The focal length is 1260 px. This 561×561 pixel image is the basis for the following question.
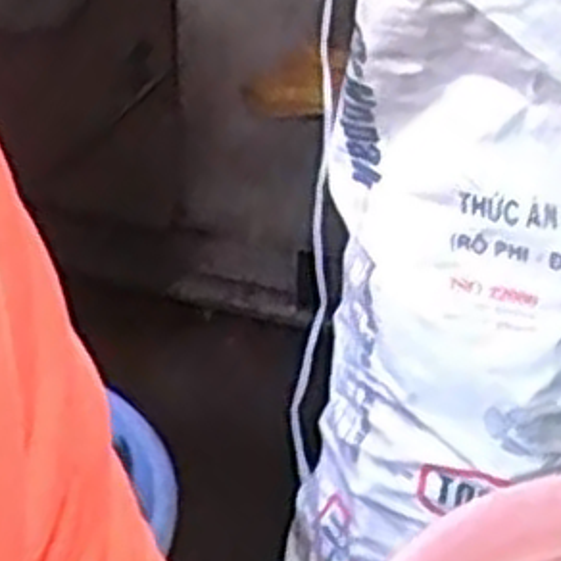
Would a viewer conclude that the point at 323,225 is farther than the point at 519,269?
Yes

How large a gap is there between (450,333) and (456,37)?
0.304 meters

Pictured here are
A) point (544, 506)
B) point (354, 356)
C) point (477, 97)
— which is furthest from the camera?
point (354, 356)

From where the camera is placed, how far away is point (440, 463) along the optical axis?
1344mm

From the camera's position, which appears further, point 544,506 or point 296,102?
point 296,102

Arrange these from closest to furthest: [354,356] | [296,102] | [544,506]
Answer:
1. [544,506]
2. [354,356]
3. [296,102]

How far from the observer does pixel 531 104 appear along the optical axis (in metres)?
1.191

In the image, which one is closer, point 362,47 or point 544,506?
point 544,506

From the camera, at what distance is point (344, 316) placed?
140.2 cm

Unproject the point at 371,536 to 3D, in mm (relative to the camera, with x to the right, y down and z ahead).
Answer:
(98, 279, 1418)

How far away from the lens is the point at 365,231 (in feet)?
4.365

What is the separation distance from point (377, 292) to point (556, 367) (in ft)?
0.627

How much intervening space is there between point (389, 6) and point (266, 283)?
3.134 feet

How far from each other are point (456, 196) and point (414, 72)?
0.432 ft

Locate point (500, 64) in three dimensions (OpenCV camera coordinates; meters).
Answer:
(0.205, -0.202, 1.179)

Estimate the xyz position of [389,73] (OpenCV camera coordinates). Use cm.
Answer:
(10.7, -20.4, 124.0)

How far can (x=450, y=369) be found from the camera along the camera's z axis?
1306 mm

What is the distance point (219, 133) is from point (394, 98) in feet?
2.854

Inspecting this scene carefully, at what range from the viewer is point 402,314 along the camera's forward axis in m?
1.308

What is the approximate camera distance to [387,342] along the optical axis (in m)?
1.327

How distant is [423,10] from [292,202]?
0.852 m

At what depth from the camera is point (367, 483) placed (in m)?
1.397

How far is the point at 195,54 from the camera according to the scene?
209.1cm
